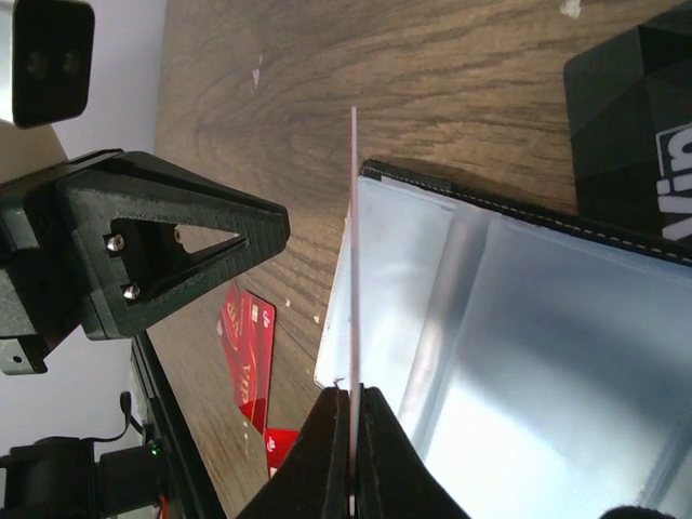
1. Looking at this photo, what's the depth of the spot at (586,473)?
~3.9 inches
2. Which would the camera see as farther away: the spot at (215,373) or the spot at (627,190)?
The spot at (215,373)
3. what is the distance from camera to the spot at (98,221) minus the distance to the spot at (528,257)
~1.6 inches
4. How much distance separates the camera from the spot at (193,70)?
~17.1 inches
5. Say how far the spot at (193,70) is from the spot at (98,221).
~13.5 inches
